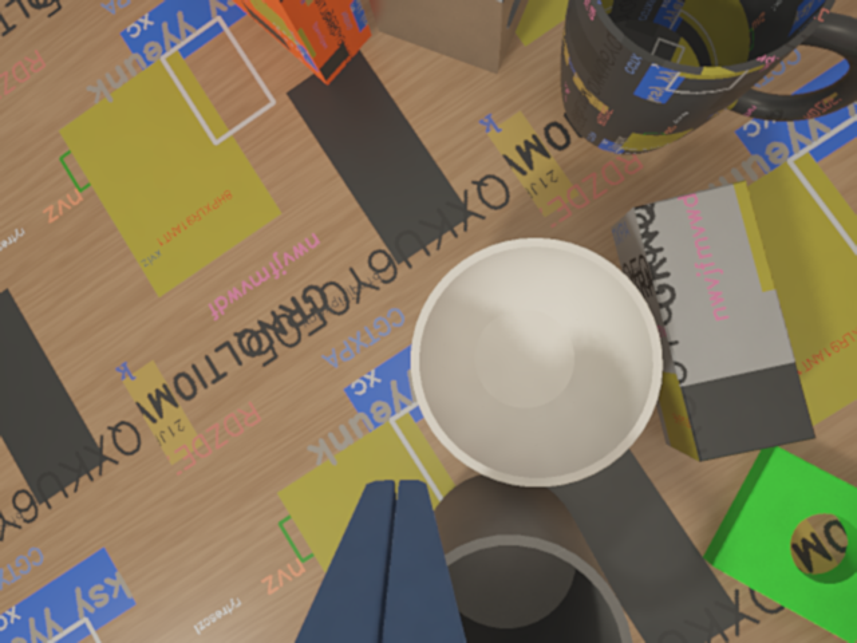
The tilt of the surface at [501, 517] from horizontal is 90°.
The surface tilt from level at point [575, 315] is 49°.
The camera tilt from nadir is 6°.
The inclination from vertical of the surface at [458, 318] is 34°.
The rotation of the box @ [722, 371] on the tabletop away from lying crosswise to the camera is 77°.
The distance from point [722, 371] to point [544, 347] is 68mm.
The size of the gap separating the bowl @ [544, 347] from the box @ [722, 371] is 7mm.
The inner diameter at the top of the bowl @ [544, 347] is 83mm.
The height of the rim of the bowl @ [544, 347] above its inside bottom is 40mm.
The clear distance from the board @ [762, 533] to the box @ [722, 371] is 8mm.
